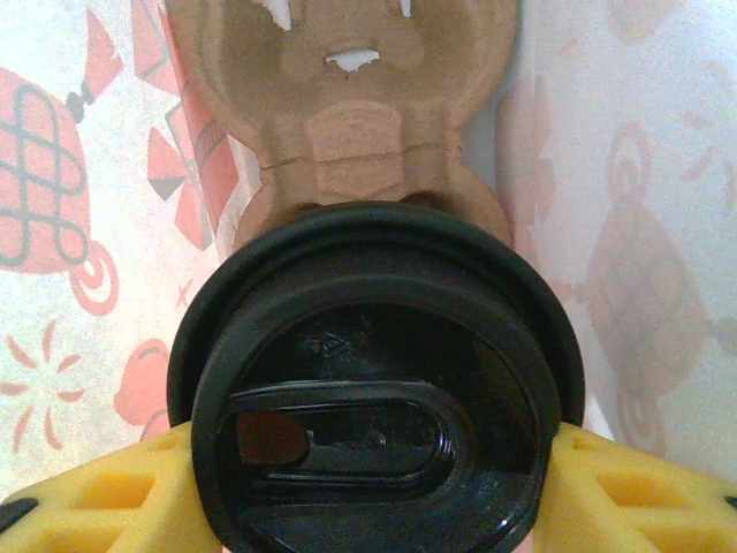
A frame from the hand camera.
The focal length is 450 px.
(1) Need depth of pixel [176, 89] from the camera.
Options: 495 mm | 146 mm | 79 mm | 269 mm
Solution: 146 mm
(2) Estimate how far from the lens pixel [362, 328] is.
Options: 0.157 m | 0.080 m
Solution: 0.080 m
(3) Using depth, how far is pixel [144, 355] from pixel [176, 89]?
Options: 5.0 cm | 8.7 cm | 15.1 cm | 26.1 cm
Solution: 8.7 cm
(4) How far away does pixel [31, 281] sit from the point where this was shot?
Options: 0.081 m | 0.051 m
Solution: 0.081 m
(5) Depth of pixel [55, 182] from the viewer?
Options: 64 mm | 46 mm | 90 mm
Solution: 90 mm
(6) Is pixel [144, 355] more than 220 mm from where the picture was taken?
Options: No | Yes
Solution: No
